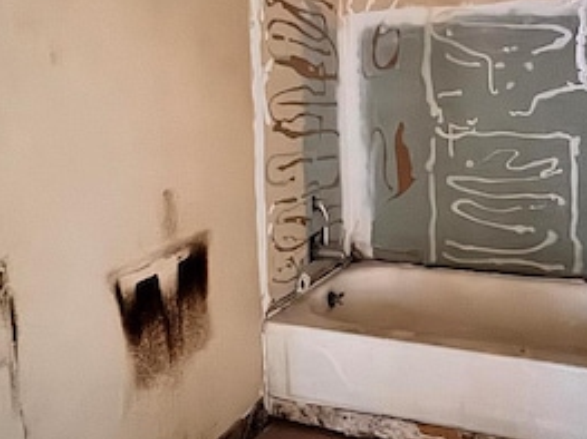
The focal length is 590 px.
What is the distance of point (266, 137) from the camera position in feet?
7.30

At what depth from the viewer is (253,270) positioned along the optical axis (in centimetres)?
224

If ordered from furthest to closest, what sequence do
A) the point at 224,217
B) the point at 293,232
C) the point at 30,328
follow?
the point at 293,232 > the point at 224,217 > the point at 30,328

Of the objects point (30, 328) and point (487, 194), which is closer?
point (30, 328)

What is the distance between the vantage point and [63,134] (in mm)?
1462

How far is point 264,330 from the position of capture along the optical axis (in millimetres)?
2323

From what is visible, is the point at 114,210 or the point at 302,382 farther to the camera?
the point at 302,382

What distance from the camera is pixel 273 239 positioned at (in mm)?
2330

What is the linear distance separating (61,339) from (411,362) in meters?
1.09

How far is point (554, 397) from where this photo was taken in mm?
1845

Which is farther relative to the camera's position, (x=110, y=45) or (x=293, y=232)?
(x=293, y=232)

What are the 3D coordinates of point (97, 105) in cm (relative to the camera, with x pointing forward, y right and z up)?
(153, -47, 29)

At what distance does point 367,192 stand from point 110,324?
1474 millimetres

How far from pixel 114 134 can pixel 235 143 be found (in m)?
0.54

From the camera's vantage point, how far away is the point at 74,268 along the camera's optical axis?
5.06ft

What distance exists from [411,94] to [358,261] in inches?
33.4

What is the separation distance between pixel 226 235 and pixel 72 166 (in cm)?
67

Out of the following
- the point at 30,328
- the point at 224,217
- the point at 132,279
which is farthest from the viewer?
the point at 224,217

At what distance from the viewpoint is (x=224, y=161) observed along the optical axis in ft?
6.63

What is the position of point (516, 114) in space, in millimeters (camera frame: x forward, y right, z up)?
(2387, 962, 452)

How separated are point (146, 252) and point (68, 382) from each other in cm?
36

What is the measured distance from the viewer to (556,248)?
8.04 ft

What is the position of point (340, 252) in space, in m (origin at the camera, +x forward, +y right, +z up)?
(2.85, 0.24, -0.14)
